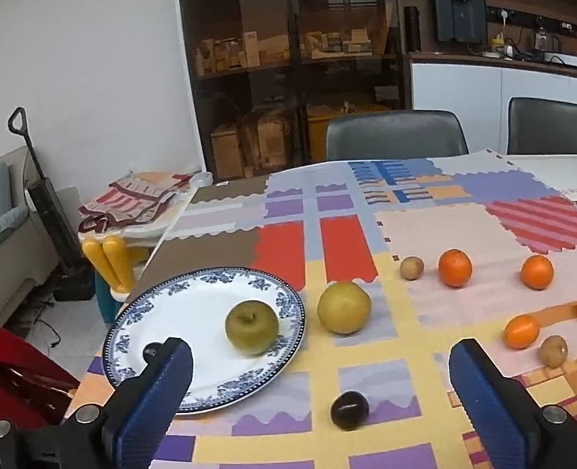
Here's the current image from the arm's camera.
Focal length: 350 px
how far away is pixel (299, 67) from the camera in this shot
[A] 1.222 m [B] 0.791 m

A

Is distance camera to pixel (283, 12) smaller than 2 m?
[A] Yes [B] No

A

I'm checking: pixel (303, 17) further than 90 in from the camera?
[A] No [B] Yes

A

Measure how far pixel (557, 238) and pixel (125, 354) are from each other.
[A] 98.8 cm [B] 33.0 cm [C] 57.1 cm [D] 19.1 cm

C

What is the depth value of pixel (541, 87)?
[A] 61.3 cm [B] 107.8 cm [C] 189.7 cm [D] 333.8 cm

B

